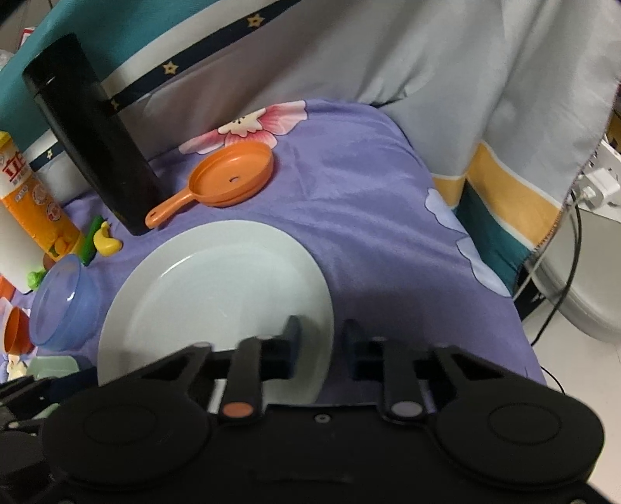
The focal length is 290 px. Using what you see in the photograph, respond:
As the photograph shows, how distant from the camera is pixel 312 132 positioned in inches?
11.94

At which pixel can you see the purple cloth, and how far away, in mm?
(369, 217), 218 mm

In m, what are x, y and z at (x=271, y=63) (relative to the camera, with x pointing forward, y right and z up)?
(0.255, -0.053, 0.205)

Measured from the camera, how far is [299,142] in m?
0.30

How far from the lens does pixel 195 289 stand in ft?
0.68

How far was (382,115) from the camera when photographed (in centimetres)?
30.9

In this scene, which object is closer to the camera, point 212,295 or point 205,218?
point 212,295

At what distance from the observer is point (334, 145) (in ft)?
0.93

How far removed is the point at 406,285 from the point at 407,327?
0.03m

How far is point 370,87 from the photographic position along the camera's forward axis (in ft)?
1.02

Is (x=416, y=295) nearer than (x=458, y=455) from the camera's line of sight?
No

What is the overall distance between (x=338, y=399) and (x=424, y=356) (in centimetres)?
7.0

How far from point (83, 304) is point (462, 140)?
1.519 ft

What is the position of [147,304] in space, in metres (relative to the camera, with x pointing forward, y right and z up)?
(0.207, -0.146, -0.042)

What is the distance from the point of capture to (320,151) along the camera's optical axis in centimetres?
28.1

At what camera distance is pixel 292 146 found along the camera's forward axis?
0.971 ft

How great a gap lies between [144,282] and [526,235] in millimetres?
359

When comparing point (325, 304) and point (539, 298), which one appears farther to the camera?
point (539, 298)
